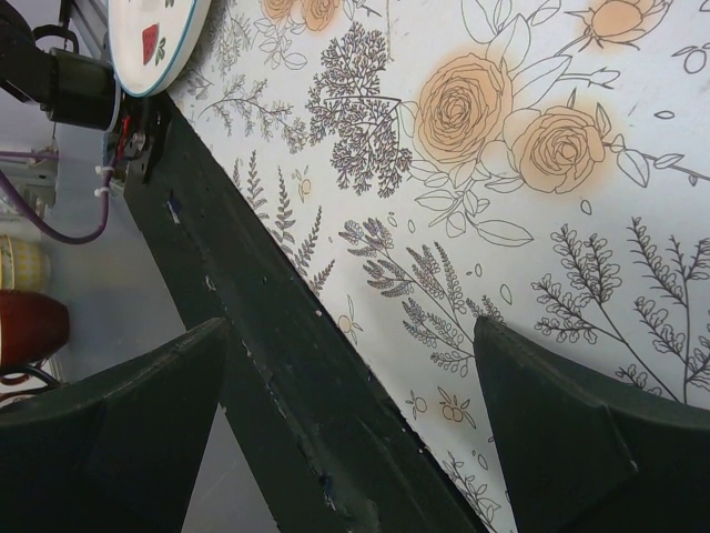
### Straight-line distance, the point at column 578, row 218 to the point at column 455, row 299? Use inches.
2.0

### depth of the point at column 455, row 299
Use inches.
6.4

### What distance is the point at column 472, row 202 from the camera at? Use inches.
6.1

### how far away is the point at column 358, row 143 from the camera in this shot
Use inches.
7.7

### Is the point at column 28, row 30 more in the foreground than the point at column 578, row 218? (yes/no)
no

